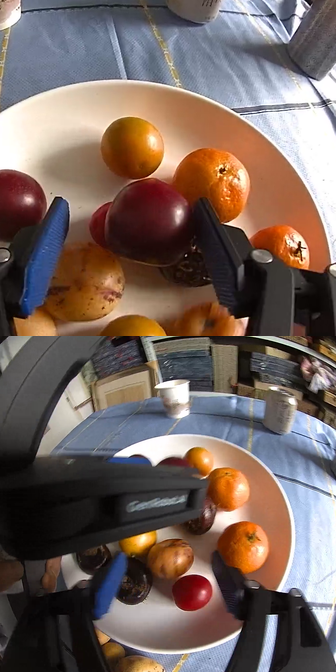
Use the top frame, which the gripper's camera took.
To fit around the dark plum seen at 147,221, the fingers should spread 0.037 meters.
